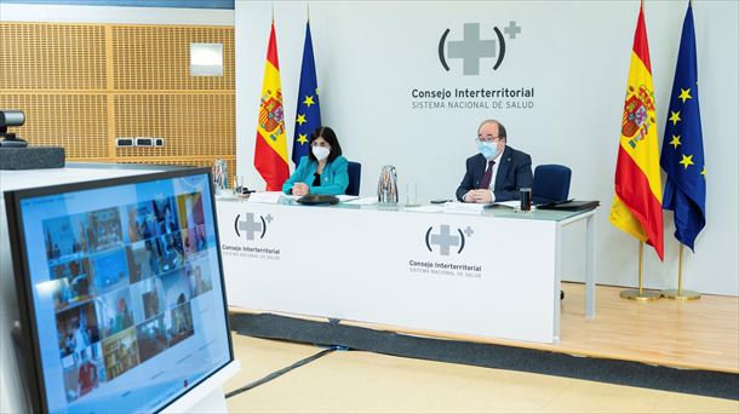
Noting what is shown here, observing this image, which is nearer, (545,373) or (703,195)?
(545,373)

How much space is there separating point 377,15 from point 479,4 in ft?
3.04

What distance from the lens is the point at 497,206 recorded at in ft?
17.5

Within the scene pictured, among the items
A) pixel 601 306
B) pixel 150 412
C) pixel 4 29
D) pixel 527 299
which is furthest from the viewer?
pixel 4 29

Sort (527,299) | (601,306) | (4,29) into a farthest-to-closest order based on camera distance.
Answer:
1. (4,29)
2. (601,306)
3. (527,299)

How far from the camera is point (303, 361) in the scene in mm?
5184

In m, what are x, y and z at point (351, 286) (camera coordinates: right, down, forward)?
(-0.11, 0.48, 5.44)

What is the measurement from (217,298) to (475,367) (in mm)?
3461

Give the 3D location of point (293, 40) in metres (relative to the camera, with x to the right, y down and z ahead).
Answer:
(-0.67, -1.48, 7.97)

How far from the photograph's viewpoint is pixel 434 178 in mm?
7406

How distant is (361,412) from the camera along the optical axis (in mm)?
4191

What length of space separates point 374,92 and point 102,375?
631 cm

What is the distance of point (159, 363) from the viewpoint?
1.60 metres

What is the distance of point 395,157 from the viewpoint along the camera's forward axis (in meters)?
7.56

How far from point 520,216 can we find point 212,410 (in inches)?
129

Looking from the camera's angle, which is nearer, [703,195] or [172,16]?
[703,195]

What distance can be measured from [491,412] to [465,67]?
3646mm

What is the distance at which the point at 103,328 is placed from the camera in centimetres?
143

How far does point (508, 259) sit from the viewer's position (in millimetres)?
4914

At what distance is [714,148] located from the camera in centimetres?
633

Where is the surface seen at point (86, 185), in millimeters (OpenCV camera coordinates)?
(-438, -33, 1388)

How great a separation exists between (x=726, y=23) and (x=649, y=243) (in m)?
1.62

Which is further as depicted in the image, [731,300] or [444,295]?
[731,300]
